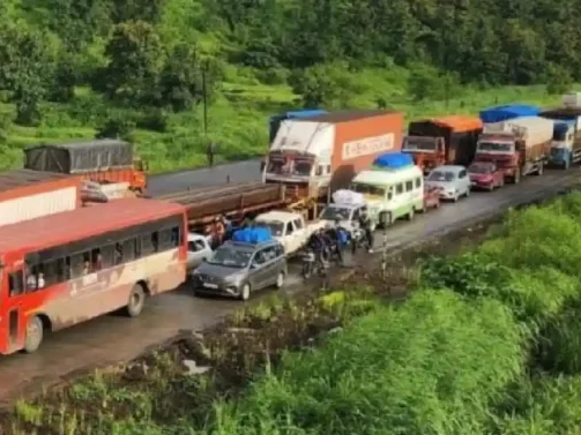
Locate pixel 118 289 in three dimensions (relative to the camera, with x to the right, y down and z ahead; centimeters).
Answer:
(-330, 137, 2065)

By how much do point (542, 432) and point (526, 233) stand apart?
1145cm

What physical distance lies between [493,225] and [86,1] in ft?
149

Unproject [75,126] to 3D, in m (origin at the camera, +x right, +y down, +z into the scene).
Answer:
(-10.08, -4.28, 50.62)

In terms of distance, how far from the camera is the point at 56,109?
173 feet

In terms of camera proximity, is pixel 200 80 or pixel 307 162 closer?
pixel 307 162

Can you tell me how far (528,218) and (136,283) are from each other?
10.1m

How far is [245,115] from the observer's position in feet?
191

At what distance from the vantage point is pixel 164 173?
42765mm

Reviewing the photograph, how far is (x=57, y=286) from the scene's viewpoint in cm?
1889

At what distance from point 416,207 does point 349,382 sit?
20571mm

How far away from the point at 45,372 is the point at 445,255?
1201 centimetres

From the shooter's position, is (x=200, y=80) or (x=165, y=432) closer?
(x=165, y=432)

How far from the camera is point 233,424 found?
41.6ft

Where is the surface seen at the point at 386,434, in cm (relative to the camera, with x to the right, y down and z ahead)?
(112, 253, 1249)

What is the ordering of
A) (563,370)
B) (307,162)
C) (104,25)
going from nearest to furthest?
(563,370), (307,162), (104,25)

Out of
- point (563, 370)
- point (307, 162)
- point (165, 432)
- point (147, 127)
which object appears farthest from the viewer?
point (147, 127)

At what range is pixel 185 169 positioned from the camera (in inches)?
1745

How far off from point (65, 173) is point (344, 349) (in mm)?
20119

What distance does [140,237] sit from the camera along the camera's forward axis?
70.0 ft

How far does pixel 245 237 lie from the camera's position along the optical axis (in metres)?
23.9

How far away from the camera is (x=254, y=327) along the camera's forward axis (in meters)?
20.4

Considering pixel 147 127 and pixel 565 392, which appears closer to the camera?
pixel 565 392
